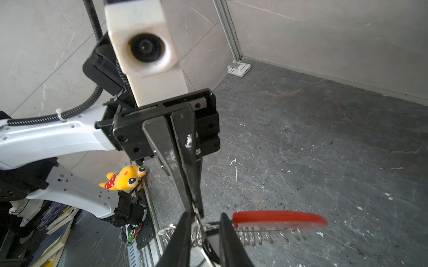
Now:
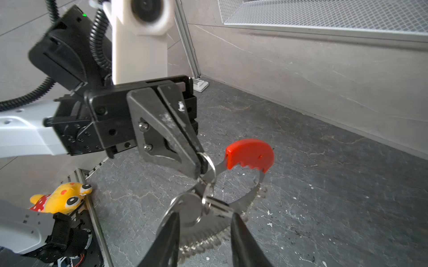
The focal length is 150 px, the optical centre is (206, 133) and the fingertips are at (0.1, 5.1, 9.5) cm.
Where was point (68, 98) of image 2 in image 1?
[112, 102]
